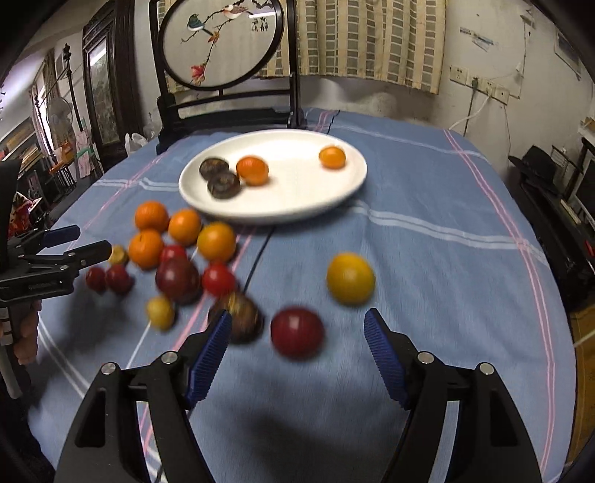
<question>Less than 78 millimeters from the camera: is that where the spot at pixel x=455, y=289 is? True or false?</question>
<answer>False.</answer>
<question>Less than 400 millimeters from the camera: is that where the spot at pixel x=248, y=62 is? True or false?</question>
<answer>False.</answer>
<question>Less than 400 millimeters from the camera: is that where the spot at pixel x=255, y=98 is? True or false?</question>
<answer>False.</answer>
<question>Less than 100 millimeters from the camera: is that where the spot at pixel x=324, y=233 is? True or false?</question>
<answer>False.</answer>
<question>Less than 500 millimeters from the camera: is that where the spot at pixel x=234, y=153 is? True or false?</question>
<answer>True.</answer>
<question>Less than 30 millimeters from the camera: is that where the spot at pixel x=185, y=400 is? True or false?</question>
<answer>False.</answer>
